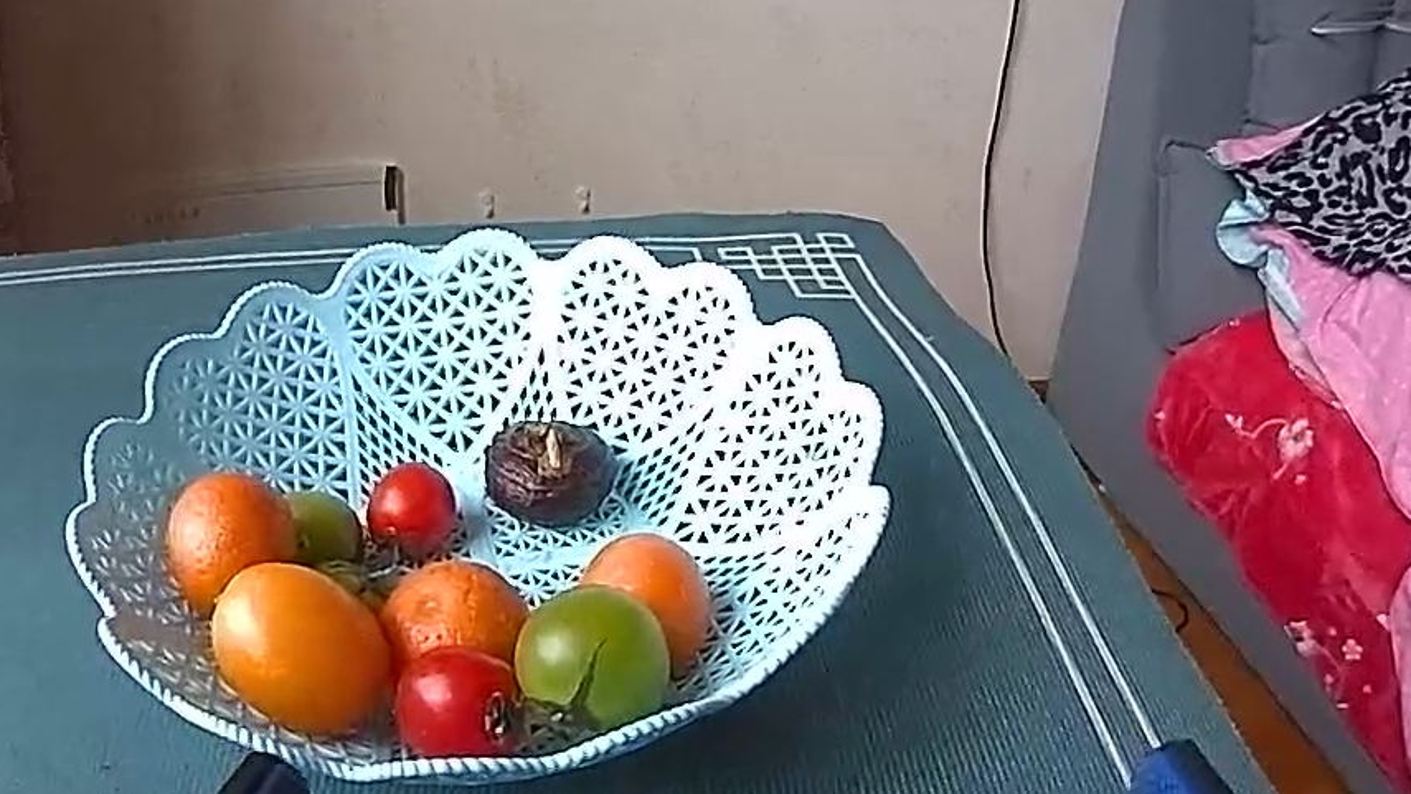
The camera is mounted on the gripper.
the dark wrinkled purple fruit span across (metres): 0.038
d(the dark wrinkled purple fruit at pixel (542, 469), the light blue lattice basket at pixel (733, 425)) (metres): 0.063
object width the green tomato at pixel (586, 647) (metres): 0.033
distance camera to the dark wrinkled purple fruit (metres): 0.296
